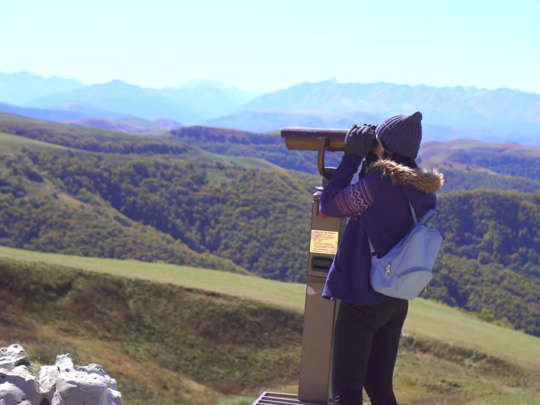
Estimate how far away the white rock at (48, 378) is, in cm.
362.3
